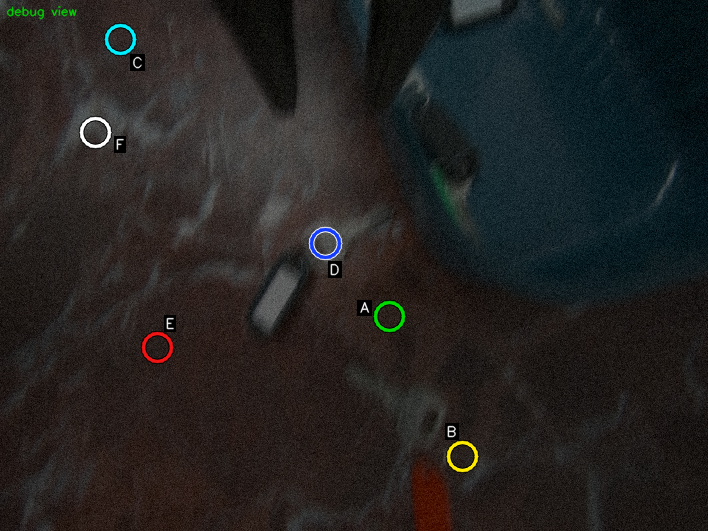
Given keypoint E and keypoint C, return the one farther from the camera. Keypoint C.
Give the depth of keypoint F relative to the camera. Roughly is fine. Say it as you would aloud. Eighteen centimetres.
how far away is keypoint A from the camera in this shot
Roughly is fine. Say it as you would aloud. Sixteen centimetres.
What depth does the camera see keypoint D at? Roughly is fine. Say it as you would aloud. Seventeen centimetres.
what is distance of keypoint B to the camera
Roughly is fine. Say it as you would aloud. Fifteen centimetres.
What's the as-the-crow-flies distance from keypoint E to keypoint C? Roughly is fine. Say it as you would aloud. Nineteen centimetres.
